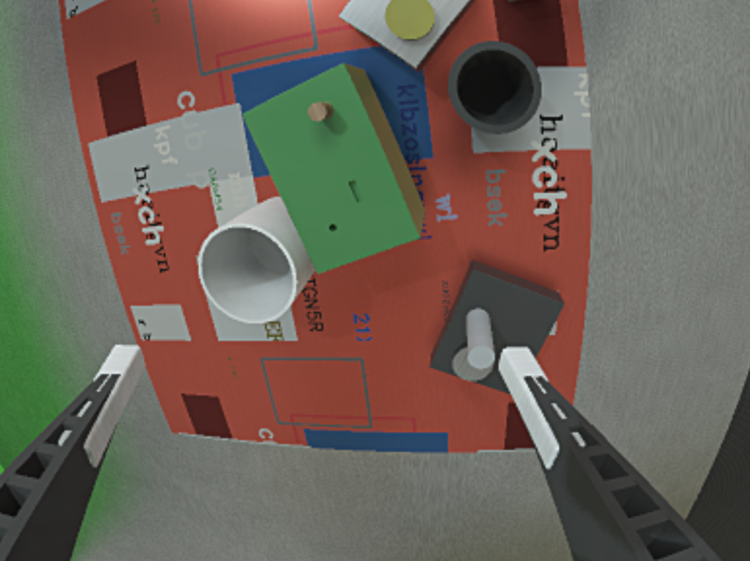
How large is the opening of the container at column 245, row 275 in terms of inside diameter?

approx. 6.3 centimetres

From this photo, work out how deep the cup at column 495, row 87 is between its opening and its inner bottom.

approx. 5.2 centimetres

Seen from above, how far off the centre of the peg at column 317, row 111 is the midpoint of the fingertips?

approx. 7.1 centimetres

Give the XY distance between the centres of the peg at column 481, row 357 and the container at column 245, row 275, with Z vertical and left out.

approx. 15.6 centimetres

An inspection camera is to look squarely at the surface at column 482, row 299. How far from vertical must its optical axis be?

approx. 1°

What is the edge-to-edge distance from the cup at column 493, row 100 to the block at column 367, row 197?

approx. 4.5 centimetres

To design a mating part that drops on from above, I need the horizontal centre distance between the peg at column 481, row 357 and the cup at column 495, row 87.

approx. 16.1 centimetres

